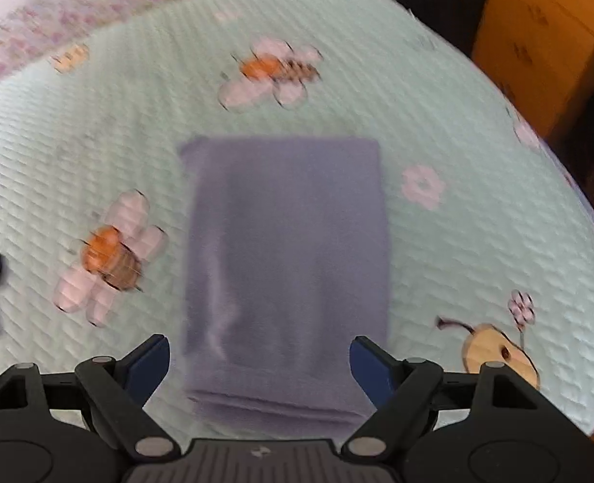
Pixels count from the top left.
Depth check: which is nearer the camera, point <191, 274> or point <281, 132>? point <191, 274>
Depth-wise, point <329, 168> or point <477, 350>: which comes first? point <477, 350>
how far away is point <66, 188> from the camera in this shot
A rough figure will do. 0.39 m
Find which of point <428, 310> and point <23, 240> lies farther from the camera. point <23, 240>
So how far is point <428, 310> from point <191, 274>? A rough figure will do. 0.22 m
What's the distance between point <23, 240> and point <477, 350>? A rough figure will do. 0.52 m
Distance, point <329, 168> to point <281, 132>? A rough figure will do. 0.09 m
